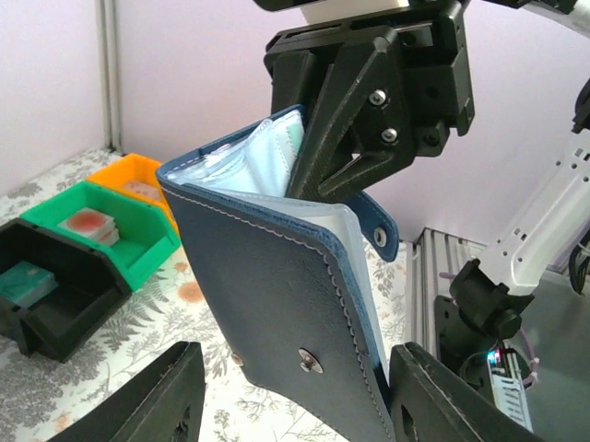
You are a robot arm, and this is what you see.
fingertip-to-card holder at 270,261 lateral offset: left: 0.7 centimetres
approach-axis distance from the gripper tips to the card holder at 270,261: 1.9 centimetres
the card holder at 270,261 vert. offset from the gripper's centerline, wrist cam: up: 1.7 centimetres
